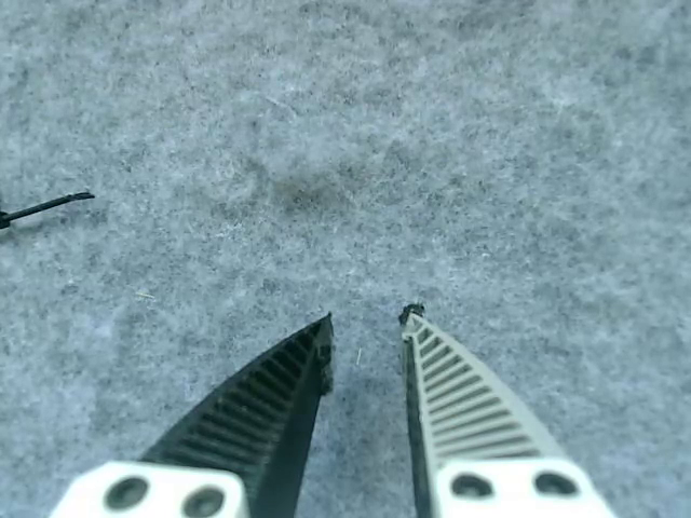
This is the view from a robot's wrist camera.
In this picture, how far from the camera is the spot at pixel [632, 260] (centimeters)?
12.3
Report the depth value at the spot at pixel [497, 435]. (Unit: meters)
0.083
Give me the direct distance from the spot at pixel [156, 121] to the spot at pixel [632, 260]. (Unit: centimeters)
13.9
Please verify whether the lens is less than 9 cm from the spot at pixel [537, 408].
no
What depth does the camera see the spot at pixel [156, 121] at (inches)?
5.9
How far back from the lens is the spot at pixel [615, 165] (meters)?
0.125
